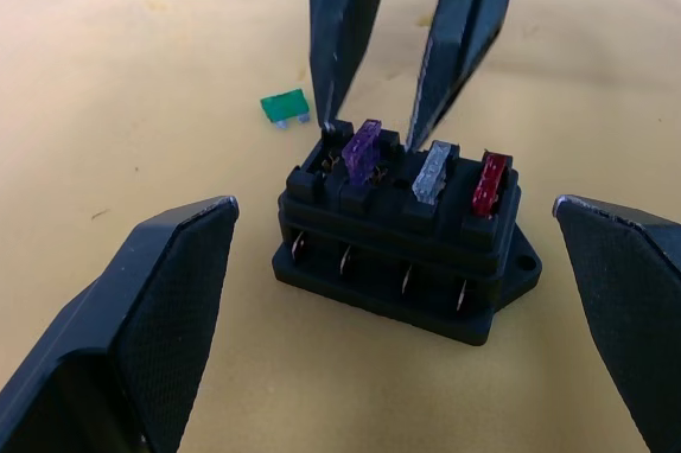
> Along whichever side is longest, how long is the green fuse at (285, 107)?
It's 0.7 inches long.
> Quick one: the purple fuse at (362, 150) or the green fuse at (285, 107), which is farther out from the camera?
I think the green fuse.
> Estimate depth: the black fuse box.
About 4.8 inches.
